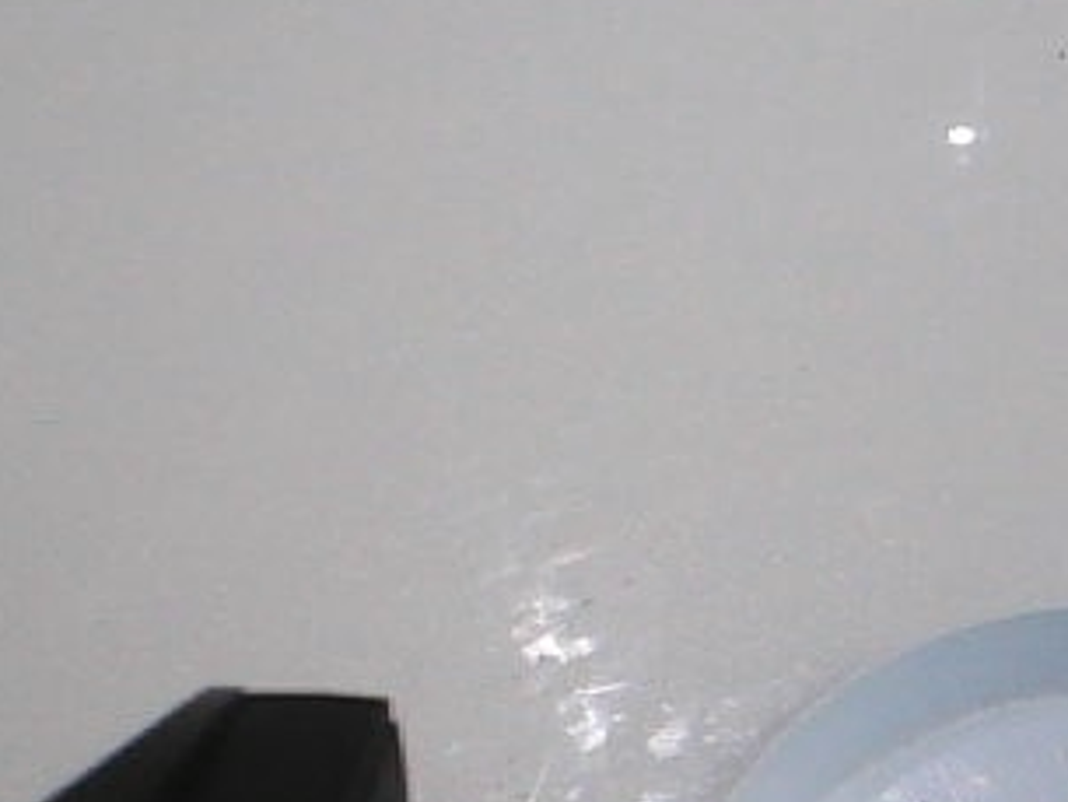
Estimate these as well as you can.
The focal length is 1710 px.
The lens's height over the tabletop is 31.5 cm.
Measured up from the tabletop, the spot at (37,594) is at 0.0 cm.
